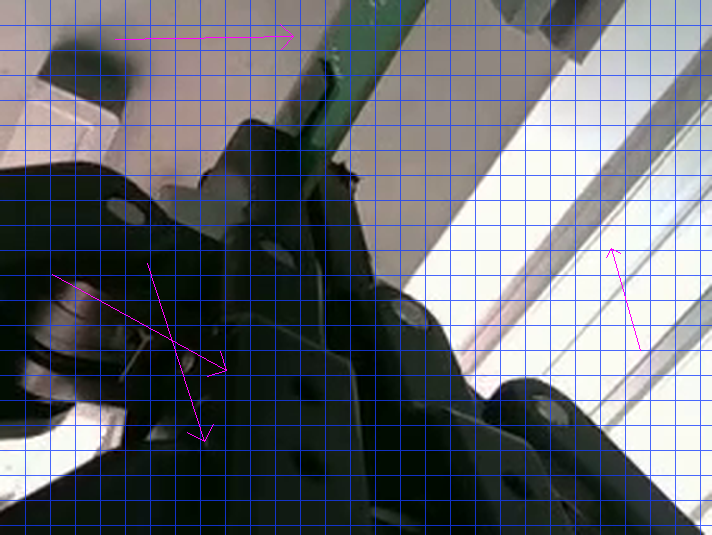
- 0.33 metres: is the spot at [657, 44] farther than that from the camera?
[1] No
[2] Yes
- 1
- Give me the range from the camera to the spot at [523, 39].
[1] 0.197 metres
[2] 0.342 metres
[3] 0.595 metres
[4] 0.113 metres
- 1
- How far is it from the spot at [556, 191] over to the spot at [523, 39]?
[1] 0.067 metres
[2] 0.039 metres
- 2
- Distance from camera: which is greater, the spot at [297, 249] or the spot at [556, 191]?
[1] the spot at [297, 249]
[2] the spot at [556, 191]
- 2
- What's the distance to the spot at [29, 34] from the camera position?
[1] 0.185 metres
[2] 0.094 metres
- 1
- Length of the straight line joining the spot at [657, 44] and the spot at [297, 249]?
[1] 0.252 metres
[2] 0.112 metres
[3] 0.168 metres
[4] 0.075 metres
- 2
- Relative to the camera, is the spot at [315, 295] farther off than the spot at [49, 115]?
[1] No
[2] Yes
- 1
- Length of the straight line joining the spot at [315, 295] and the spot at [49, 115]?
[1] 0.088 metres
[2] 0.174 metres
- 1
